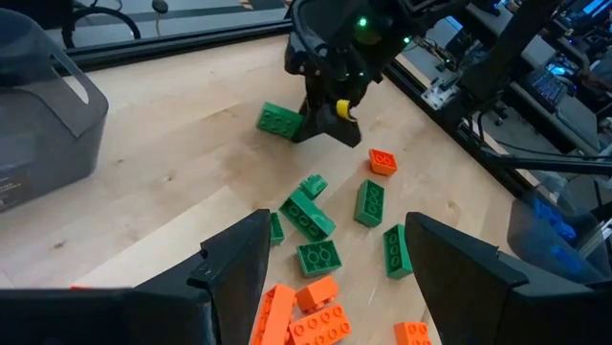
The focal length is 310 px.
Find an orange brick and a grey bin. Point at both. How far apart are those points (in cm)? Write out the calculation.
Orange brick: pixel (317, 295), depth ≈ 30.4 cm
Grey bin: pixel (52, 124), depth ≈ 30.9 cm
Gap in the image plane ≈ 31.8 cm
Depth gap = 30.9 − 30.4 = 0.5 cm
Total distance = √(gap in the image plane² + depth gap²) = √(31.8² + 0.5²) = 31.8 cm
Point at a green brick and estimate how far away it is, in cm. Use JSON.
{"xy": [317, 254], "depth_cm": 34.8}
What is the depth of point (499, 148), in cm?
81.3
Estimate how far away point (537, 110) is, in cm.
102.1
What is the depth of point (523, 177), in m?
0.737
